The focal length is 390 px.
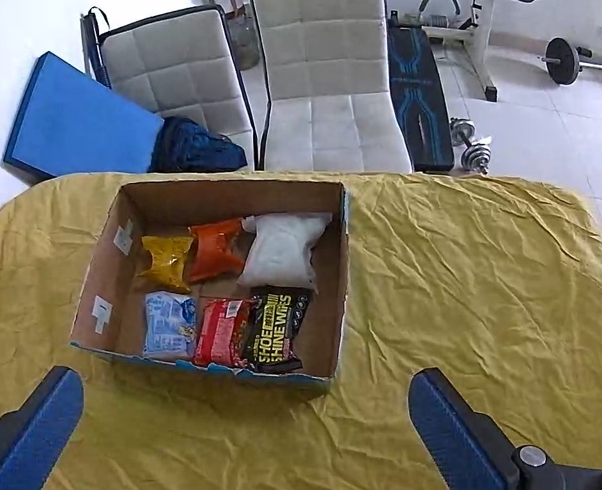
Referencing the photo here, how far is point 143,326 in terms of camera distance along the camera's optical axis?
53.8cm

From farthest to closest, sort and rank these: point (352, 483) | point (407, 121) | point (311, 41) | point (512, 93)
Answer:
point (512, 93) → point (407, 121) → point (311, 41) → point (352, 483)

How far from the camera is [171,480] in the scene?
0.432 m

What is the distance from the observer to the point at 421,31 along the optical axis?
5.754 feet

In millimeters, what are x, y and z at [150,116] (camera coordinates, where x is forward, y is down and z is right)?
(1017, -370, -416)

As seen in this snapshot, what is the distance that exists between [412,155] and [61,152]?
1.230 metres

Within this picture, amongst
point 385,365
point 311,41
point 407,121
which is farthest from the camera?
point 407,121

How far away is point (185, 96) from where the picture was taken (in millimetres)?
1065

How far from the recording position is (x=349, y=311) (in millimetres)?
538

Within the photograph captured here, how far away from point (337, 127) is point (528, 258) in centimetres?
74.8

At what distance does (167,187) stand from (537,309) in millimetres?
573

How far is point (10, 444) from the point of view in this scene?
63mm

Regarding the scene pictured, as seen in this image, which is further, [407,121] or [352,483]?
[407,121]

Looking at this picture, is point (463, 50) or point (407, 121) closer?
point (407, 121)

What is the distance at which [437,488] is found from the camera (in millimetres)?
408

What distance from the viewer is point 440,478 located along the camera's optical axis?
413 millimetres

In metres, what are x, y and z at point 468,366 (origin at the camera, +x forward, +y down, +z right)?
(0.482, 0.158, 0.230)

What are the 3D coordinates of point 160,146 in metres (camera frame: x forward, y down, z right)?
(1.035, -0.280, -0.389)

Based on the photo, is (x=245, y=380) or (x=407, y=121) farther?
(x=407, y=121)

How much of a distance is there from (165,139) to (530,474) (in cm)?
112.0

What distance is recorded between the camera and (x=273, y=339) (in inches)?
19.46

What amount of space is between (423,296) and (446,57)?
198.2 centimetres

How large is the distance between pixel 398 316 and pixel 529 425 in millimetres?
249
